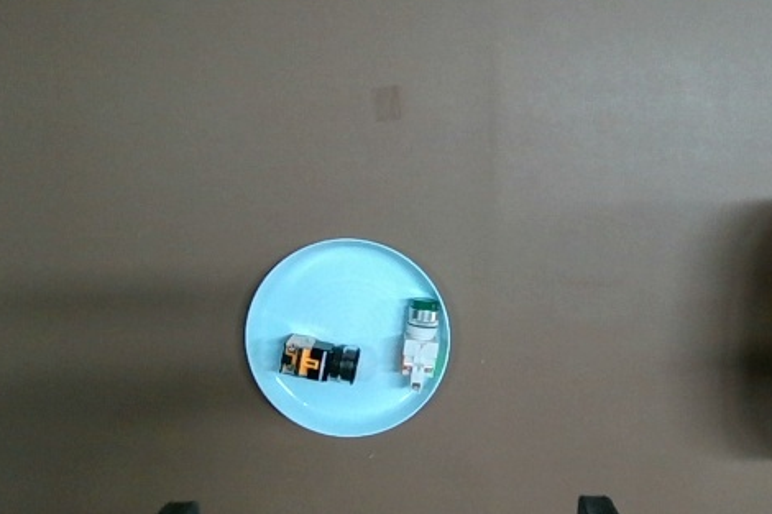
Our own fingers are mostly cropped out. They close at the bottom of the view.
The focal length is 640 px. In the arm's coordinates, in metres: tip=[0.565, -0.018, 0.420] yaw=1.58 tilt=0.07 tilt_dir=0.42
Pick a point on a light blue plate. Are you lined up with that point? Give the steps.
Light blue plate: pixel (339, 289)
Where the gripper would land: (409, 269)
Gap right in the picture ~ -0.066 m
Gap up in the picture ~ -0.017 m
Picture right, in the arm's axes = (cos(yaw), sin(yaw)) = (cos(1.58), sin(1.58)) = (-0.009, 1.000)
Picture up, in the arm's axes = (-sin(yaw), cos(yaw)) = (-1.000, -0.009)
Move = gap right * picture right + gap up * picture up = -0.066 * (-0.009, 1.000) + (-0.017) * (-1.000, -0.009) = (0.018, -0.066) m
Goal = tip + move = (0.565, -0.018) + (0.018, -0.066) = (0.583, -0.084) m
Length of the move = sqrt(0.018**2 + (-0.066)**2) = 0.068 m
Lined up (within 0.02 m)? 0.068 >= 0.02, so no
